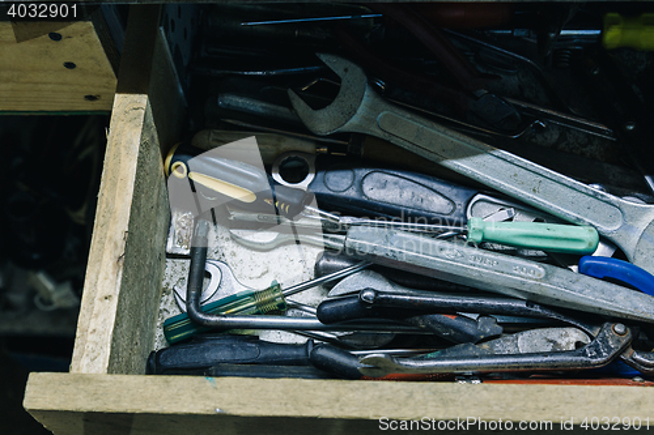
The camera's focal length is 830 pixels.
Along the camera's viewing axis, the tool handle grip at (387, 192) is 0.649 metres out.
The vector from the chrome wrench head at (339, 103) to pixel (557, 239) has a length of 0.199 metres.
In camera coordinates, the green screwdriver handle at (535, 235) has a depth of 0.609 metres.
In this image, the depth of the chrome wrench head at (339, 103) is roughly 0.662 metres.
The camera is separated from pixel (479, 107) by 0.665 metres.
